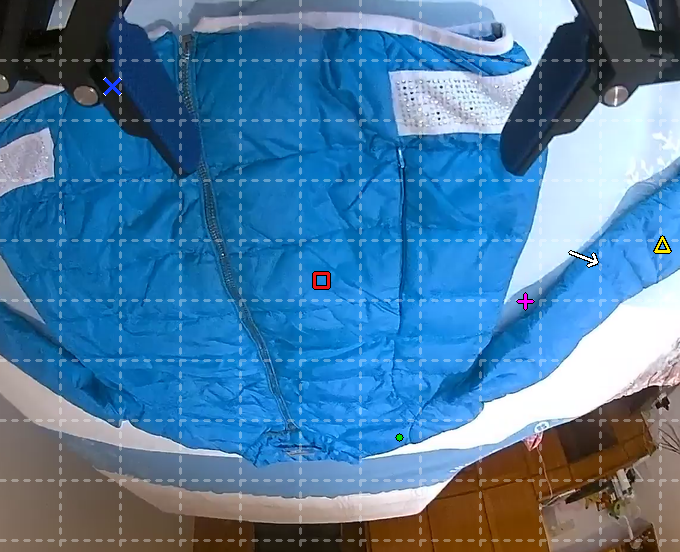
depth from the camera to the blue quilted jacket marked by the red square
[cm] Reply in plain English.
Roughly 26.7 centimetres.

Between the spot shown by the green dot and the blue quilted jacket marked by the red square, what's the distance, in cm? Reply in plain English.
approx 32.9 centimetres

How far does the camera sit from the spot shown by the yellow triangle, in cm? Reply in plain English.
27.2 centimetres or so.

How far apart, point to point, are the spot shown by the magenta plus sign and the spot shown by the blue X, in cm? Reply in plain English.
approx 36.9 centimetres

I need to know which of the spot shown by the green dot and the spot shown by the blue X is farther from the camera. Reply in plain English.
It would be the spot shown by the green dot.

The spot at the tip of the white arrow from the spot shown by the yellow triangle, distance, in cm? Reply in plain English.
Around 9.5 centimetres, point to point.

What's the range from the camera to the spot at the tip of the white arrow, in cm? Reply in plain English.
Somewhere near 29.4 centimetres.

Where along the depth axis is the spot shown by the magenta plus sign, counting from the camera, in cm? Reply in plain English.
It's roughly 33.4 centimetres from the lens.

